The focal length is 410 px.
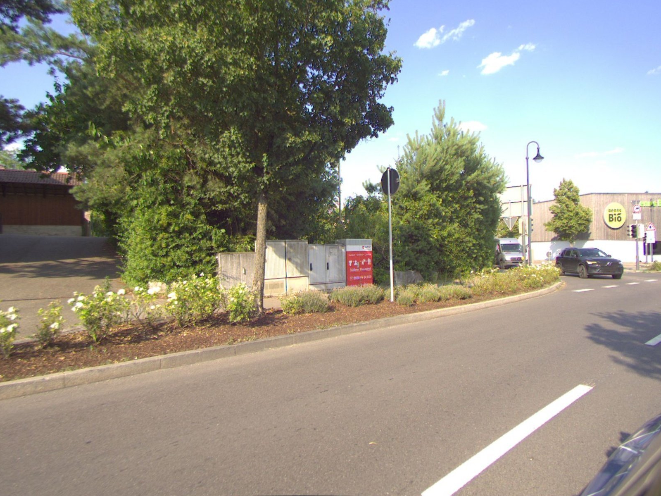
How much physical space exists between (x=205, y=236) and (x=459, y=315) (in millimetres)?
6110

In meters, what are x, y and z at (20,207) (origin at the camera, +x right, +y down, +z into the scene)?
(-25.39, -3.20, 31.94)

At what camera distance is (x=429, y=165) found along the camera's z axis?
50.6 ft

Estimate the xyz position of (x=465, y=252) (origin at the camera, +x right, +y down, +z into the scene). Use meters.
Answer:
(5.97, 0.18, 18.70)

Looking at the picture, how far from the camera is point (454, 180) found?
16.7 metres

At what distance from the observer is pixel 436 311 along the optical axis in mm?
8920

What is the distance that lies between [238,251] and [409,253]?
6.76 meters

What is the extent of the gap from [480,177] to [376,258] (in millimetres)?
6913

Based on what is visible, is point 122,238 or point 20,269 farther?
point 20,269

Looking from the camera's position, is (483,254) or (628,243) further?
(628,243)

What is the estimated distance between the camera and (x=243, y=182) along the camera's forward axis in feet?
22.9

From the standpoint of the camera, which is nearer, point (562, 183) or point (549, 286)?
point (549, 286)

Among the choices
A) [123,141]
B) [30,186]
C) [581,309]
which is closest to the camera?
[123,141]

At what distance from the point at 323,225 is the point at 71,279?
1016cm

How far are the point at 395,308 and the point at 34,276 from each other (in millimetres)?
9956

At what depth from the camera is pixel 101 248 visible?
18009mm

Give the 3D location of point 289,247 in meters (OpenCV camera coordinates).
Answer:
(-1.10, -0.02, 10.98)

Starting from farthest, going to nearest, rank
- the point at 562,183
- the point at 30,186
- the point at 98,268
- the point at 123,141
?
the point at 562,183 → the point at 30,186 → the point at 98,268 → the point at 123,141

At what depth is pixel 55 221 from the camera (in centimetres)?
3318

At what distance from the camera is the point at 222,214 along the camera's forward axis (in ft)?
39.0

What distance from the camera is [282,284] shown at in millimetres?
10810

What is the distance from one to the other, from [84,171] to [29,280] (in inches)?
129

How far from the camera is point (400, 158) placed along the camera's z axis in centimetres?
1609
